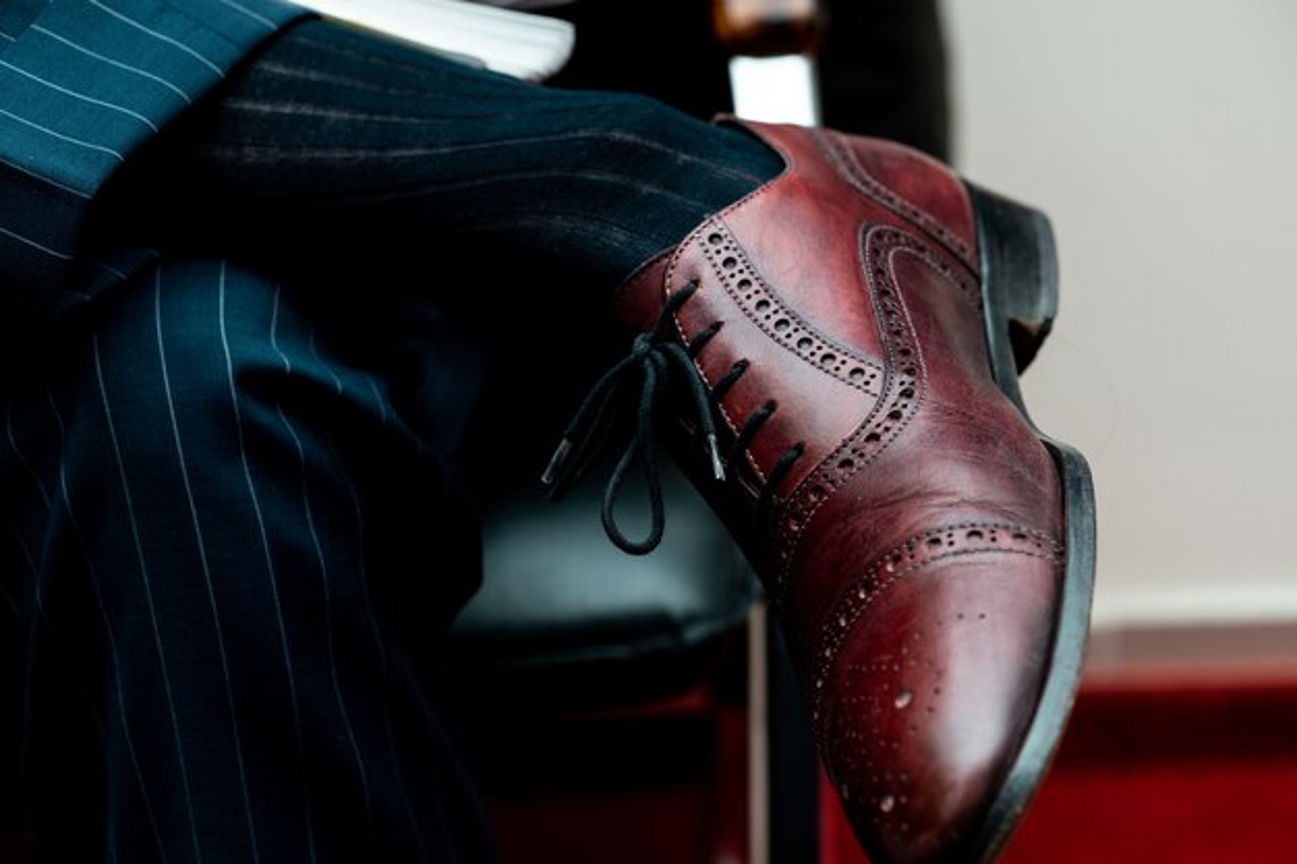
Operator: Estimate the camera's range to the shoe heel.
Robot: 77.3 cm, roughly.
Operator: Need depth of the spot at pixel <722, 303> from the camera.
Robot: Close to 71.6 cm.
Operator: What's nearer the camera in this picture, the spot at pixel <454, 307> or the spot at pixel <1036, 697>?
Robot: That's the spot at pixel <1036, 697>.
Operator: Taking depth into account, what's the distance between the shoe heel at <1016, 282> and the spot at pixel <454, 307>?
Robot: Close to 21.1 cm.
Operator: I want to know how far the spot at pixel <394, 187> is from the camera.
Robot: 74.4 cm from the camera.
